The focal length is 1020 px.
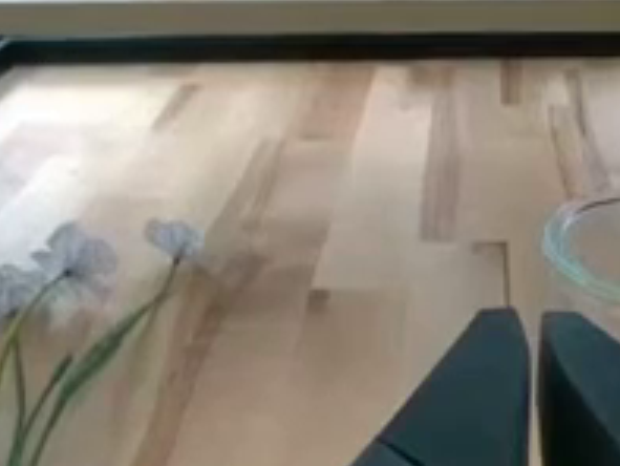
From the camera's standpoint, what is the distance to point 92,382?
0.44 m

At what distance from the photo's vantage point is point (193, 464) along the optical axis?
394 mm

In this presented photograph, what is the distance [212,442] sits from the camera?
0.40 metres

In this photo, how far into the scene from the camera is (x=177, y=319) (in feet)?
1.57

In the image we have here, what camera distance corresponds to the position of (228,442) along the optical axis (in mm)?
403

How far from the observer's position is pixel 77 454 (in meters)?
0.40
